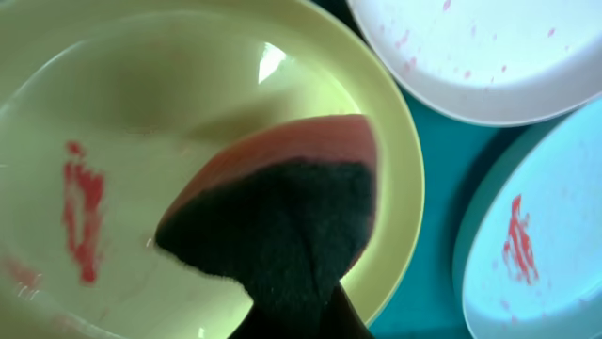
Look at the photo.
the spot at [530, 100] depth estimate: 14.3 cm
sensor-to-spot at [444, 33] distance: 12.7 cm
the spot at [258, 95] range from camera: 12.1 cm
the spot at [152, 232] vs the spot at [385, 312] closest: The spot at [152, 232]
